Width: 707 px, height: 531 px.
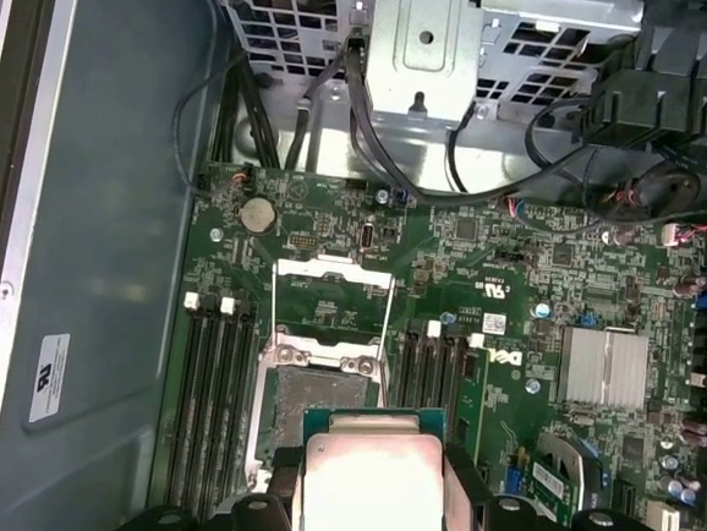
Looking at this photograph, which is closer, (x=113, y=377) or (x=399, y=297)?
(x=113, y=377)

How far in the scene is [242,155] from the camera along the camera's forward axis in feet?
1.010

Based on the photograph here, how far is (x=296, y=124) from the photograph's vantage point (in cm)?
30.9

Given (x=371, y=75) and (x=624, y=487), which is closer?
(x=371, y=75)

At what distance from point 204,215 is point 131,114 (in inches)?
3.67

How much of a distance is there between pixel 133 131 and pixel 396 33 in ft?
0.398

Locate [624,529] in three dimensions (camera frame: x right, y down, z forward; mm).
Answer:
(57, 55, 101)

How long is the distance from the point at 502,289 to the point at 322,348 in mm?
110

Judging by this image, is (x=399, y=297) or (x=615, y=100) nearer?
(x=615, y=100)

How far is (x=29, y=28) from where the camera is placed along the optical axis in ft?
0.459

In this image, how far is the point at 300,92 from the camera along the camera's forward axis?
0.312m

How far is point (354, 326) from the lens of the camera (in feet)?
0.927

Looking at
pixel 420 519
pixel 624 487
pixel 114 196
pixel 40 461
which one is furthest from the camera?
pixel 624 487

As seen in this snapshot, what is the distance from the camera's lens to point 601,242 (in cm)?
28.8

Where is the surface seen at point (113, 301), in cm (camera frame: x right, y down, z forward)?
(-10.5, 1.6, 20.9)

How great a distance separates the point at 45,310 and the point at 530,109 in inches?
11.16

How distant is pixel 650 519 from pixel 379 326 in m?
0.185

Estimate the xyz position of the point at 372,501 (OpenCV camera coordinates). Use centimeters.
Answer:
(0.6, 7.1, 14.4)

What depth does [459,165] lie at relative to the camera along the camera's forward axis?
1.001ft

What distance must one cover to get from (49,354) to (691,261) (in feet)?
1.088

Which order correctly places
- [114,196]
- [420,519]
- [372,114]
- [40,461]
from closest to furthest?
[420,519] < [40,461] < [114,196] < [372,114]

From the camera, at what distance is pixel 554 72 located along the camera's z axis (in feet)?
0.858

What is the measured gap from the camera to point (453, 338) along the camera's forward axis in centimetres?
26.8
